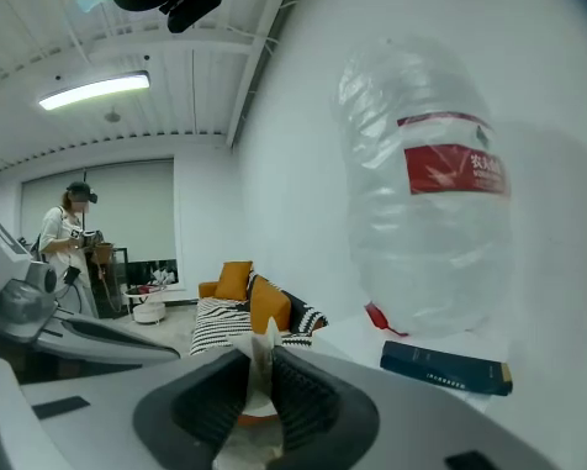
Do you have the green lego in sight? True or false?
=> False.
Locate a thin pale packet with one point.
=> (263, 354)
